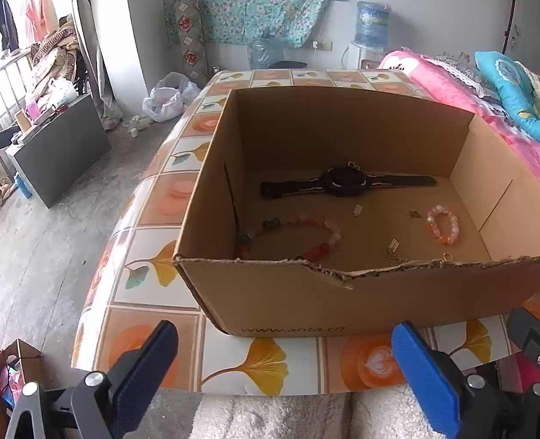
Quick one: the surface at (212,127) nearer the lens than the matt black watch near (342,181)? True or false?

false

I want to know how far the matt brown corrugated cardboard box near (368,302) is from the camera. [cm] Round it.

14

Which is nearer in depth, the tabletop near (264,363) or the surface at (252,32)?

tabletop near (264,363)

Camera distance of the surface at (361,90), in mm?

253

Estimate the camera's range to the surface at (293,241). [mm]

254

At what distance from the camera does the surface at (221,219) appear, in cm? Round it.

20

